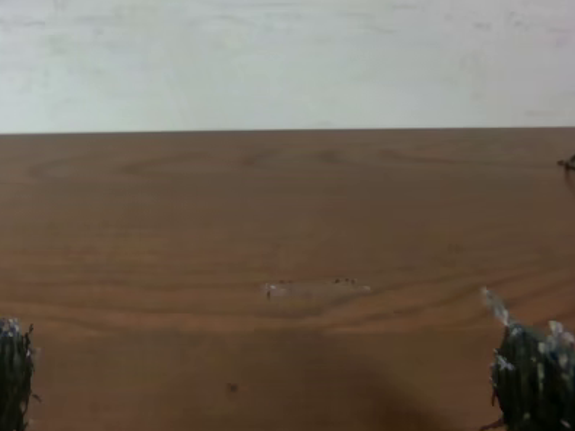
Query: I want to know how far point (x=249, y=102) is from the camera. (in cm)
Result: Around 59.4cm.
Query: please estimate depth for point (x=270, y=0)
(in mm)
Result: Roughly 532mm.
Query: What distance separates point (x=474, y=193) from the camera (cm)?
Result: 49.7cm or so.
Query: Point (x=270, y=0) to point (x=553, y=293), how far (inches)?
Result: They're about 16.1in apart.
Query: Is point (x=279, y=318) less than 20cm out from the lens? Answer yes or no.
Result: No.
